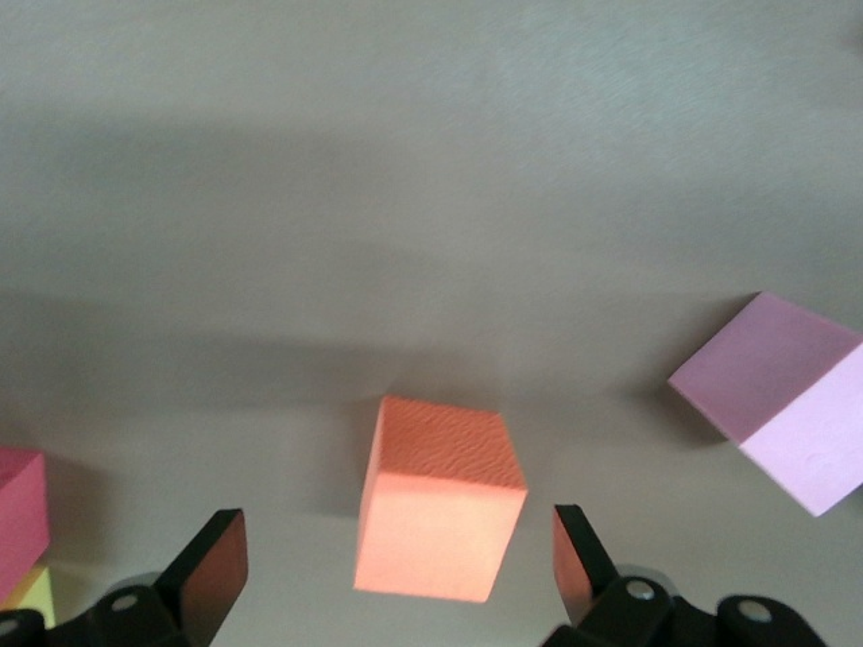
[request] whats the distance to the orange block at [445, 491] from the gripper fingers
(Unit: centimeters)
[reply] 4.4 cm.
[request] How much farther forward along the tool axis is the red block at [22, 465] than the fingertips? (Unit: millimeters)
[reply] 75 mm.
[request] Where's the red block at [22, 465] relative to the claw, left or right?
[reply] Left.
